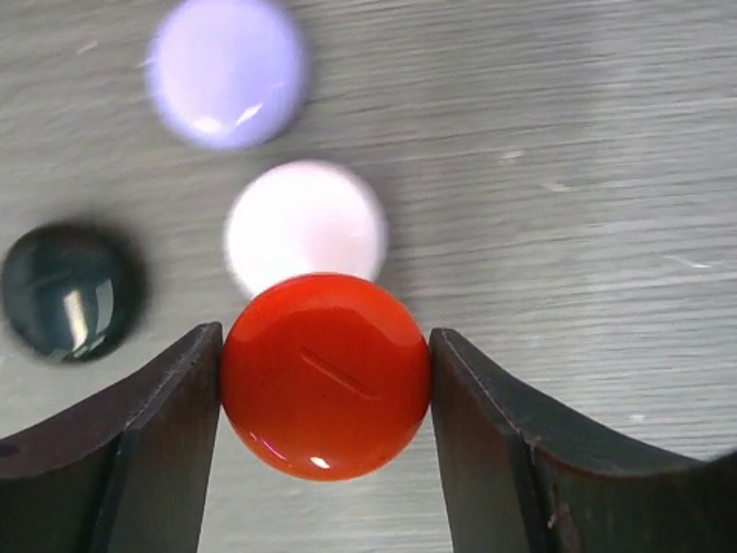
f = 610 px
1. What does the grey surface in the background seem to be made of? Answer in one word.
Wood
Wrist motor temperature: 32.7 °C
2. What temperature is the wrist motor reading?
32.7 °C
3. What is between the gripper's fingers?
A shiny red round object
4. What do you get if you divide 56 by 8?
Dividing 56 by 8 gives 7.
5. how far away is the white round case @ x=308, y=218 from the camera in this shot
18.6 centimetres
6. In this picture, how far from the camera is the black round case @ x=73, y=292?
19.2 centimetres
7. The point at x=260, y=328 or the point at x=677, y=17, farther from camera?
The point at x=677, y=17
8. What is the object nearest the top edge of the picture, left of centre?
A light purple round disc
